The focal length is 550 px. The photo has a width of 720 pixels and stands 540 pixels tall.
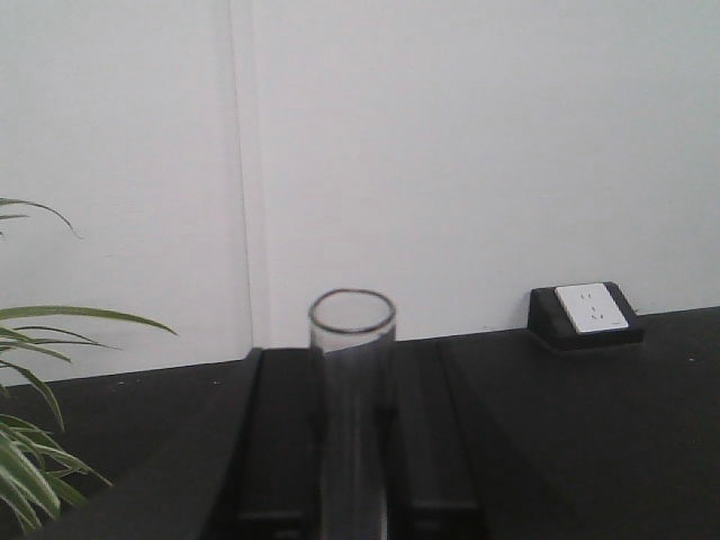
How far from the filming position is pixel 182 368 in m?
0.80

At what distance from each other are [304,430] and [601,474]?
596 mm

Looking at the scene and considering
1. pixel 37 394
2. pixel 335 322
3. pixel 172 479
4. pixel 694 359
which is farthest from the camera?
pixel 694 359

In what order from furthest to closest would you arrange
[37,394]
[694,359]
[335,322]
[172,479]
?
[694,359] > [37,394] > [335,322] > [172,479]

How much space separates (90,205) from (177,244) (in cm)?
11.6

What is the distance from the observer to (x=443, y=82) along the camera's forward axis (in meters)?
0.77

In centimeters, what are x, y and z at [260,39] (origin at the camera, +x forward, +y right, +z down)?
(70.2, -11.0, -26.0)

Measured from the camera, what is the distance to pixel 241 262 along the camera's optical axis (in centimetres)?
77.8

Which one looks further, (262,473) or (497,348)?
(497,348)

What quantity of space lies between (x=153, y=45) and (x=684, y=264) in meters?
0.89

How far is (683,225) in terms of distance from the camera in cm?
92.9

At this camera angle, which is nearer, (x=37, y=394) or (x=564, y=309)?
(x=37, y=394)

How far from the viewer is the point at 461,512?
0.07 m

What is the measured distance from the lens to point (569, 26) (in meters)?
0.79

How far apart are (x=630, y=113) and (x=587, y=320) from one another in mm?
320

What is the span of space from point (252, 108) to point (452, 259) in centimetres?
37.1

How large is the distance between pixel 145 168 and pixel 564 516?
717 mm

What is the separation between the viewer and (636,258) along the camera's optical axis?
927 mm

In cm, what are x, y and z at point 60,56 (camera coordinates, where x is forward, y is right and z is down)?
(65.8, -33.7, -22.3)

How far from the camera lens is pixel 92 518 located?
0.06 meters

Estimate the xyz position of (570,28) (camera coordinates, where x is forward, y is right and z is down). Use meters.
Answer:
(0.790, 0.314, -0.307)

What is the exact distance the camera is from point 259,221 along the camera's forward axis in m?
0.77

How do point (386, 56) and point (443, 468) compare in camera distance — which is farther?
point (386, 56)
